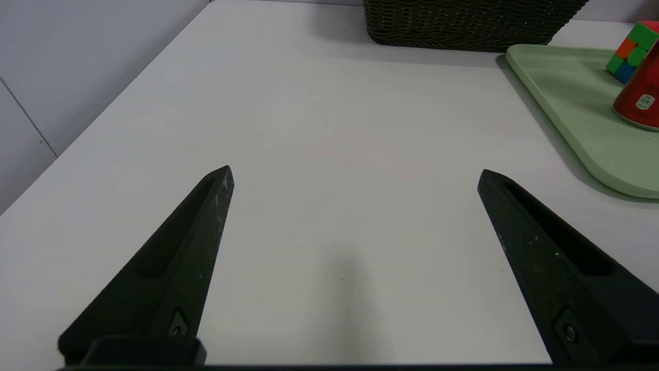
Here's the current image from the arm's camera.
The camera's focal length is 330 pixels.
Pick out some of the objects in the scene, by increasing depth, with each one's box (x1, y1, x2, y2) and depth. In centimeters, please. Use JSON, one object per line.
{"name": "rubik's cube", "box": [606, 21, 659, 83], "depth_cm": 36.9}
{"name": "green tray", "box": [507, 44, 659, 199], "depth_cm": 37.0}
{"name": "dark brown wicker basket", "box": [363, 0, 588, 52], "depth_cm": 40.8}

